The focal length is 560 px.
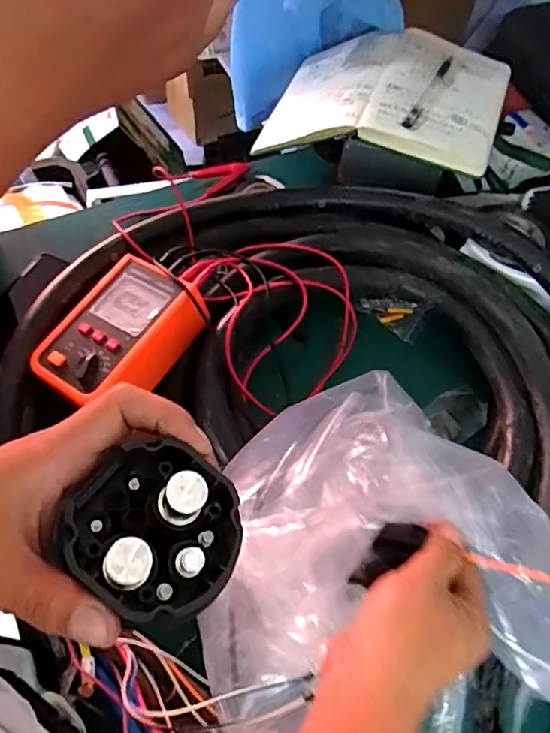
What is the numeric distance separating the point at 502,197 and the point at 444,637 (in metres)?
0.625

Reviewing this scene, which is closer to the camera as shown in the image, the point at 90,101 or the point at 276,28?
the point at 90,101

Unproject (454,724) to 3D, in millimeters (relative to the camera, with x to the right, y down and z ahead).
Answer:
(135, 270, 426)

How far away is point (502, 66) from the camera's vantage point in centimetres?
69.3

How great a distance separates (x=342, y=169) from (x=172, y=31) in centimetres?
51.8

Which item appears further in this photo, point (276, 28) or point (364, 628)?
point (276, 28)

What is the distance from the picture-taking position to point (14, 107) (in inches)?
7.84

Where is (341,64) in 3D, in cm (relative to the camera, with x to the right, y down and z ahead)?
(8.4, -38.2, 71.3)

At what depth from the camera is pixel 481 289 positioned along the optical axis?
23.20 inches

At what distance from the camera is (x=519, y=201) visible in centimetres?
74.0

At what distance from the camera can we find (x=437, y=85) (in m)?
0.647

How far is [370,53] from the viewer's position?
2.293 feet

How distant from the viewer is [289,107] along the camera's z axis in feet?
2.389

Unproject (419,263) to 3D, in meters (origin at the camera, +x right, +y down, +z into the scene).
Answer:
(0.158, -0.113, 0.617)

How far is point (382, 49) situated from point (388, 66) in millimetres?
54

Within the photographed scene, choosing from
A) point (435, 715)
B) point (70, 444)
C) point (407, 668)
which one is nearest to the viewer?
point (70, 444)

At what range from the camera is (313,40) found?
75.2cm

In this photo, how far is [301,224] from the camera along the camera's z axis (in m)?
0.665

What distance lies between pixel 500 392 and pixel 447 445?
0.170 m

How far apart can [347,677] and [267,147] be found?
577mm

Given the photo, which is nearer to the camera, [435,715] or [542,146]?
[435,715]

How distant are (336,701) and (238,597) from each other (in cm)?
13.8

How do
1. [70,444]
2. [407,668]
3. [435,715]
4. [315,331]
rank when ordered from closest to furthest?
[70,444], [407,668], [435,715], [315,331]
